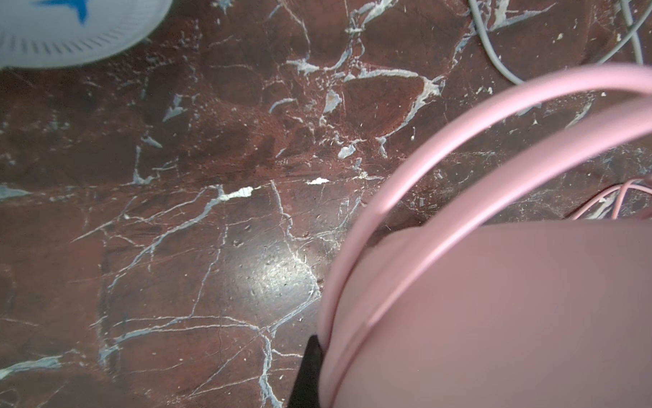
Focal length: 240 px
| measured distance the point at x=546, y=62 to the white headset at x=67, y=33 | 29.1 cm. |
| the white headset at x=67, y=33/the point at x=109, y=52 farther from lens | The point at x=109, y=52. |
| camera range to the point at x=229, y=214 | 16.1 cm. |
